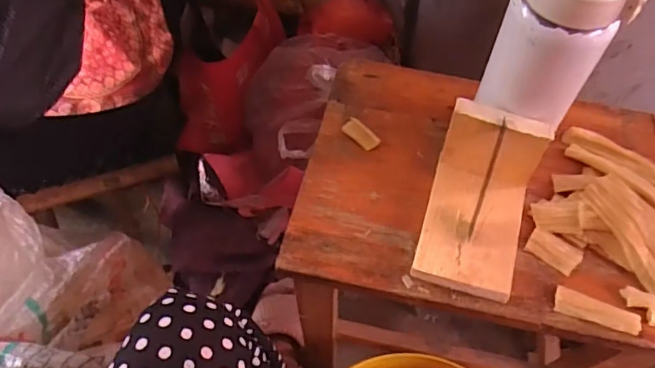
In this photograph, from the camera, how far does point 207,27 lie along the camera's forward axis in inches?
34.37

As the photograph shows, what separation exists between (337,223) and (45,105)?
30.6 cm

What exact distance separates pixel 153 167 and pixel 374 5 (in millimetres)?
438

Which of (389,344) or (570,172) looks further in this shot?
(389,344)

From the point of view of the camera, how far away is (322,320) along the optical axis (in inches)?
20.93

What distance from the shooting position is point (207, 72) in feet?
2.38

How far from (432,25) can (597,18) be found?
0.43 metres

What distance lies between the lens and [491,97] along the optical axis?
1.328 ft

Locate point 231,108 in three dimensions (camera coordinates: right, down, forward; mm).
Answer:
(-142, -112, 778)

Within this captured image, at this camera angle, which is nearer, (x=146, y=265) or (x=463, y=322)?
(x=146, y=265)

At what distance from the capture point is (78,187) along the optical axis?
0.63 m

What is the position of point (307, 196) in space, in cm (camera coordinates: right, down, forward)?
(-1.7, 1.1, 44.2)

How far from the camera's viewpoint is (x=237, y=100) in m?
0.77

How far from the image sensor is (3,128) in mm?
489

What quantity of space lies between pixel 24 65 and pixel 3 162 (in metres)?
0.17

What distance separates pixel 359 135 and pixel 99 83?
0.29m

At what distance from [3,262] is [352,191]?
0.38 metres

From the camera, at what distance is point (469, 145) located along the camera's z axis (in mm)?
411

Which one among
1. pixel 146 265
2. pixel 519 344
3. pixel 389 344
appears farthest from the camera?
pixel 519 344

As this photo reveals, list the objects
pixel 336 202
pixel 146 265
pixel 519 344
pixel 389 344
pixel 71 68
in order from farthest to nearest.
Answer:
pixel 519 344 > pixel 146 265 > pixel 389 344 > pixel 71 68 > pixel 336 202

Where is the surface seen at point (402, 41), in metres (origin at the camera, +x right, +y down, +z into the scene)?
(0.116, -0.220, 0.795)

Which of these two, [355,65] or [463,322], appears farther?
[463,322]

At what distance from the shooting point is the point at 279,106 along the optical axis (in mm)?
730
